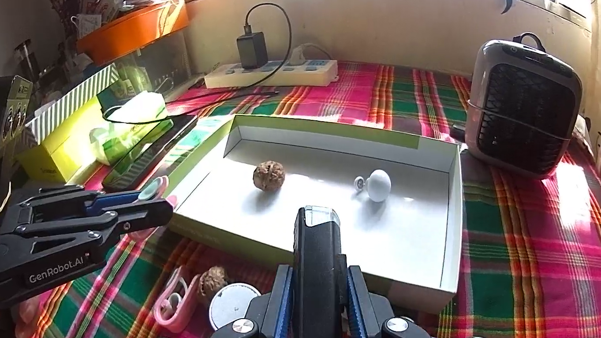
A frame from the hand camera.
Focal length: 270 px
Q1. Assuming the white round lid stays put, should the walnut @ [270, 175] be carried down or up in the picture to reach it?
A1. Down

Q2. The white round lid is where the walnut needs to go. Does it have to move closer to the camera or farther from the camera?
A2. Closer

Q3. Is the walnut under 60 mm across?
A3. Yes

